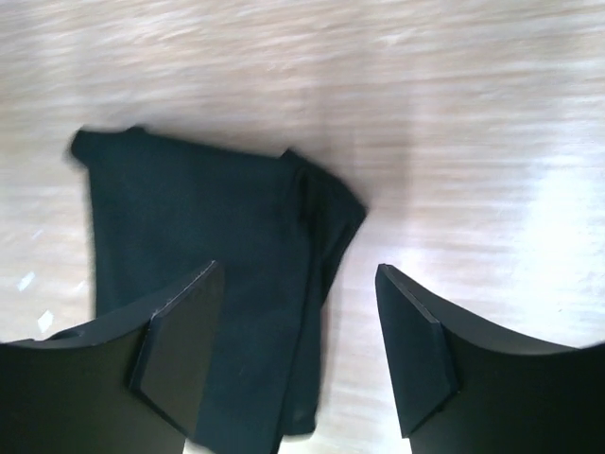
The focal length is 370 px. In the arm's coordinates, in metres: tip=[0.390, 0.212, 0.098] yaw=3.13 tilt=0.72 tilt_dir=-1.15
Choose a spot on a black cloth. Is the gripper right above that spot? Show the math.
Black cloth: pixel (177, 203)
Where the gripper would land: (341, 231)
Error right in the image ≈ -0.102 m
Error up in the image ≈ 0.012 m
Image right, in the arm's axes = (cos(yaw), sin(yaw)) = (cos(3.13), sin(3.13)) = (-1.000, 0.012)
Image up, in the arm's axes = (-sin(yaw), cos(yaw)) = (-0.012, -1.000)
Move = error right × image right + error up × image up = -0.102 × (-1.000, 0.012) + 0.012 × (-0.012, -1.000) = (0.102, -0.013) m
New position = tip + move = (0.390, 0.212) + (0.102, -0.013) = (0.492, 0.199) m
Length of the move = √(0.102² + (-0.013)²) = 0.103 m
Lined up (within 0.02 m)? 0.103 ≥ 0.02, so no
